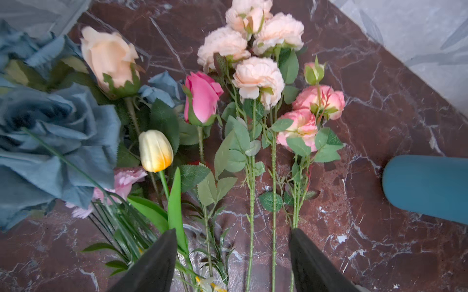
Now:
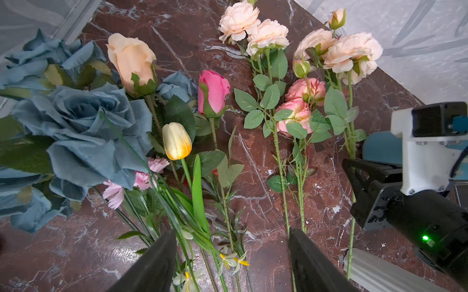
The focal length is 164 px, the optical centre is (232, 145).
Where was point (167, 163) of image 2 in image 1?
[144, 174]
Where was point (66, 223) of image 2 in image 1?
[47, 219]
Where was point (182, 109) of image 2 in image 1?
[167, 114]
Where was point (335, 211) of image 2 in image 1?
[340, 240]
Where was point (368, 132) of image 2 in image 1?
[394, 153]
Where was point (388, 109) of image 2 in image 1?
[424, 128]
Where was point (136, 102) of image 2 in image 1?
[102, 109]
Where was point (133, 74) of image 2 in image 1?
[105, 74]
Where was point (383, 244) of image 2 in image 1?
[395, 286]
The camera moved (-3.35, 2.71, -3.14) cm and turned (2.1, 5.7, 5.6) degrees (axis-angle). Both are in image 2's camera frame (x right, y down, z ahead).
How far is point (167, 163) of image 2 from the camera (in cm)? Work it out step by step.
In image 1: (144, 174)
Lens distortion: small
Without the rotation = (144, 174) rotated by (-2.1, -5.7, -5.6) degrees = (125, 192)
Parallax in x = 125 - 167 = -42 px
Pixels from centre = 125 - 232 = -107 px
Depth = (focal length · move right - pixels from centre · move ahead) / parallax = (164 · (-3.35) - (-107) · (-3.14)) / (-42) = (-549.4 - 335.98) / (-42) = -885.38 / (-42) = 21.1 cm
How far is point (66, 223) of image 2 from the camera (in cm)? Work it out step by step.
In image 1: (47, 219)
Lens distortion: small
Without the rotation = (47, 219) rotated by (-2.1, -5.7, -5.6) degrees = (11, 258)
Parallax in x = 11 - 66 = -55 px
Pixels from centre = 11 - 232 = -221 px
Depth = (focal length · move right - pixels from centre · move ahead) / parallax = (164 · (-3.35) - (-221) · (-3.14)) / (-55) = (-549.4 - 693.94) / (-55) = -1243.34 / (-55) = 22.6 cm
